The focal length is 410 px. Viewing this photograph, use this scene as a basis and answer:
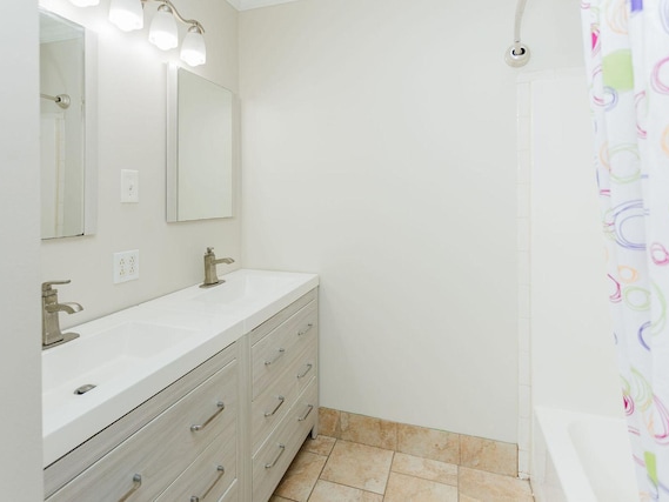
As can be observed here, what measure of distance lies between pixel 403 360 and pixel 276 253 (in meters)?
0.90

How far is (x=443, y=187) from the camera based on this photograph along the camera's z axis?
2.01 meters

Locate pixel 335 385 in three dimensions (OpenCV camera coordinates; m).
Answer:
(0.01, 0.74, 2.26)

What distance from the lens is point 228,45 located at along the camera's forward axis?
2.23m

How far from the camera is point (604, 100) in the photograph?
62 centimetres

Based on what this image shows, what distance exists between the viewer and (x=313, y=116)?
7.17ft

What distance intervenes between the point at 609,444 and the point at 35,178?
6.99ft

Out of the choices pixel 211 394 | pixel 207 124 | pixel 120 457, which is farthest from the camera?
pixel 207 124

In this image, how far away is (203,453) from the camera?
1.21 metres

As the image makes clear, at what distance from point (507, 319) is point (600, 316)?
0.37 m

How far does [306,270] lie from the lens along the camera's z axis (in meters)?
2.26

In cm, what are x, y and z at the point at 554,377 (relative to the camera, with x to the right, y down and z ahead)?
(99, 57, 186)

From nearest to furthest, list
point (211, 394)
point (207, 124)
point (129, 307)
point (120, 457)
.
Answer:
point (120, 457)
point (211, 394)
point (129, 307)
point (207, 124)

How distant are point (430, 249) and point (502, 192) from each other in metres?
0.42

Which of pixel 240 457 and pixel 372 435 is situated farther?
pixel 372 435

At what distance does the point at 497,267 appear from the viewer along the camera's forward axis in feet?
6.43

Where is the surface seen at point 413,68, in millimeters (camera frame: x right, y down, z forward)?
(384, -892, 2016)

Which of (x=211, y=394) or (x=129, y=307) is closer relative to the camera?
(x=211, y=394)

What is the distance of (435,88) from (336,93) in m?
0.50

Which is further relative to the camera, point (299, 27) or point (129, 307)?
point (299, 27)

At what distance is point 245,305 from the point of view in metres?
1.65

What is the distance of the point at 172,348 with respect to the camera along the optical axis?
1.13 metres

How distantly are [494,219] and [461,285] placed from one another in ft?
1.15
